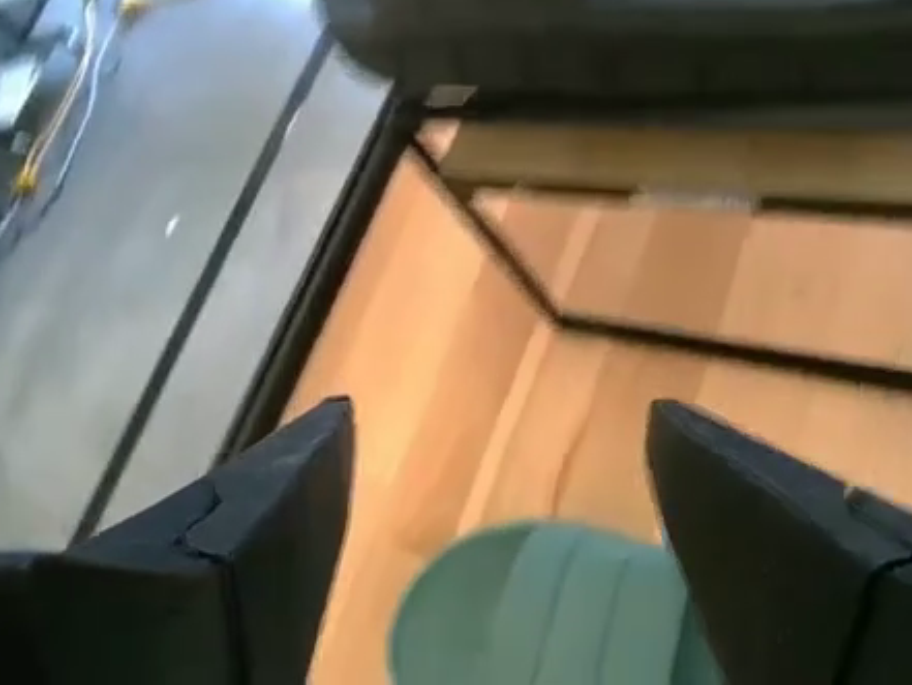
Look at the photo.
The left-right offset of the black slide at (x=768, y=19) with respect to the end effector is 3 inches to the right.
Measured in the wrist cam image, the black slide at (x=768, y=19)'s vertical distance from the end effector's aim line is 3 inches up.
